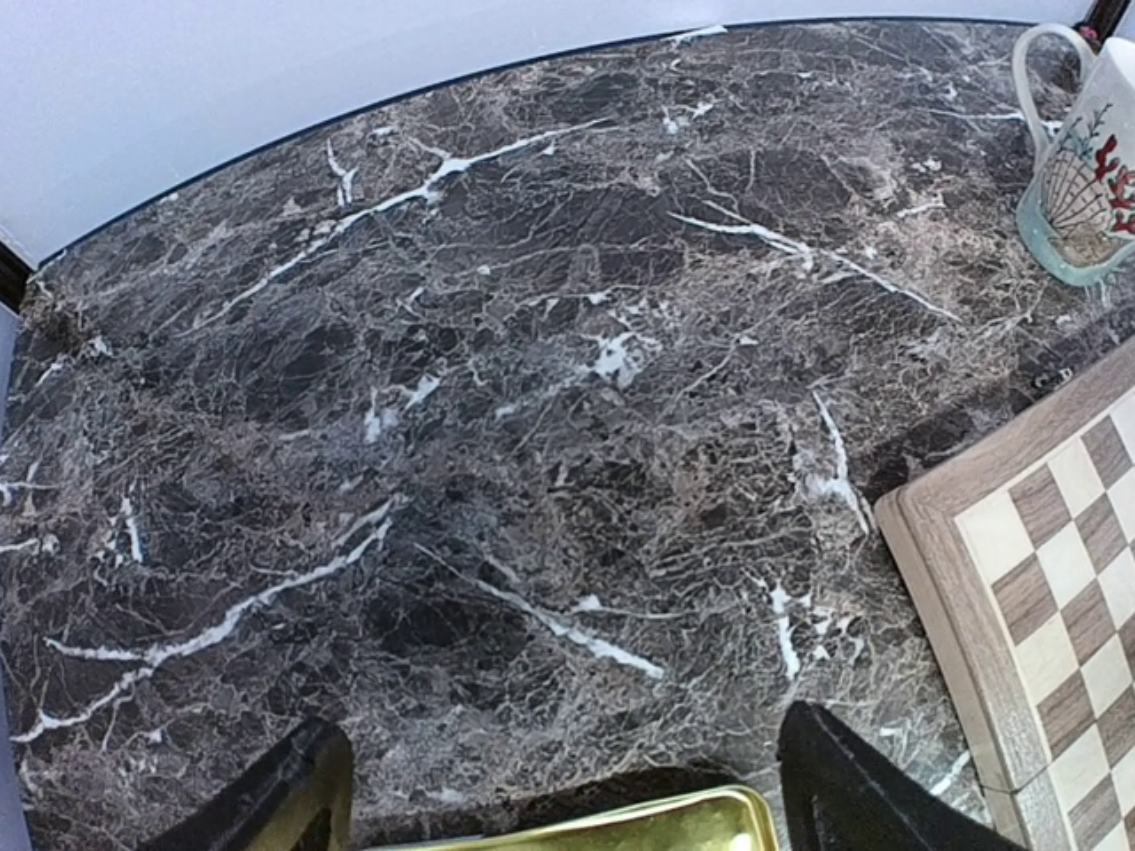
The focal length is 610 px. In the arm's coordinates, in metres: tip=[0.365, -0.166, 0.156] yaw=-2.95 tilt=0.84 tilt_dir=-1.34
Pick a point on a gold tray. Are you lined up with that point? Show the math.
Gold tray: pixel (719, 819)
Where the gripper would land if it went straight down: (581, 710)
Gap right in the image ≈ 0.054 m
Gap up in the image ≈ -0.049 m
Image right, in the arm's axes = (cos(yaw), sin(yaw)) = (cos(-2.95), sin(-2.95)) = (-0.982, -0.190)
Image up, in the arm's axes = (-sin(yaw), cos(yaw)) = (0.190, -0.982)
Move = gap right * image right + gap up * image up = 0.054 * (-0.982, -0.190) + (-0.049) * (0.190, -0.982) = (-0.062, 0.038) m
New position = tip + move = (0.365, -0.166) + (-0.062, 0.038) = (0.303, -0.128) m
Length of the move = sqrt((-0.062)^2 + 0.038^2) = 0.073 m
Lined up (within 0.02 m)? 0.073 >= 0.02, so no
